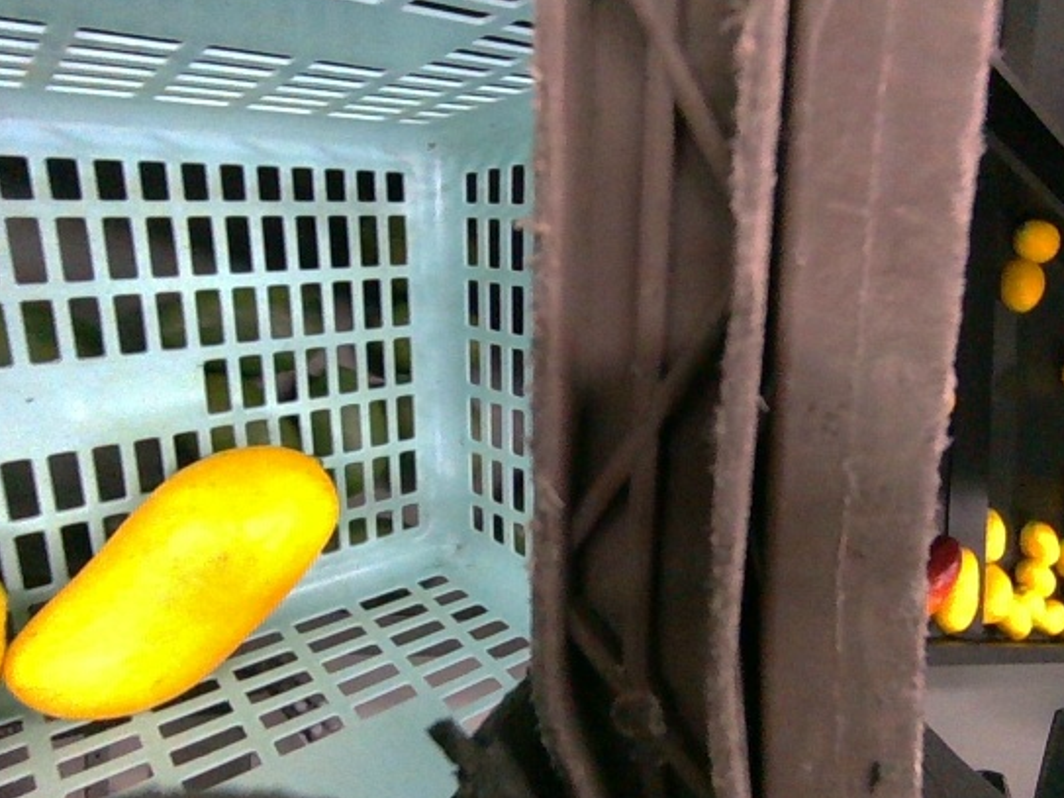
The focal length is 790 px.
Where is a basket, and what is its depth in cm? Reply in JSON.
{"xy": [212, 334], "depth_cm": 29.9}
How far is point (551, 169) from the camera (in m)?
0.07
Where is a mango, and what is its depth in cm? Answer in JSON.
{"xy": [173, 581], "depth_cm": 25.7}
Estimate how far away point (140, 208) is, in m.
0.28
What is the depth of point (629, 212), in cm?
7.5
